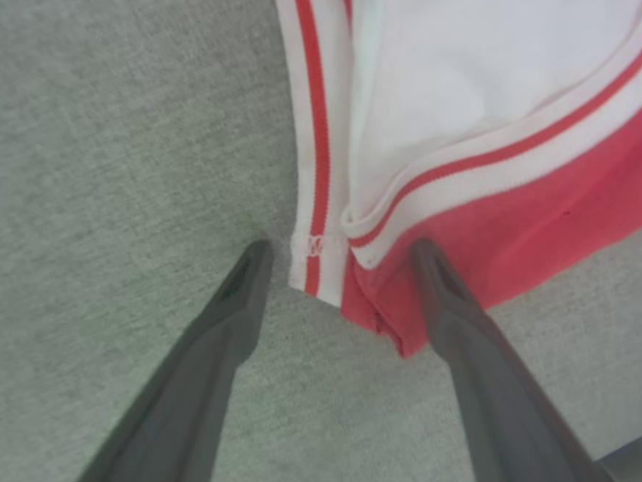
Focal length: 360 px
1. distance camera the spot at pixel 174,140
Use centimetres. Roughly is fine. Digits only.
9
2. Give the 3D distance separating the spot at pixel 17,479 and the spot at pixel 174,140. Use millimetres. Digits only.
124
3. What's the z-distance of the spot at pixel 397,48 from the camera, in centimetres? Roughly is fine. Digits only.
9
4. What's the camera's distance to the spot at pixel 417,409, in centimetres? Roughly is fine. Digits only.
13
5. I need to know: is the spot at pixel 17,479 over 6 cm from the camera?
Yes
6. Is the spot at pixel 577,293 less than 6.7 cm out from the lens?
No
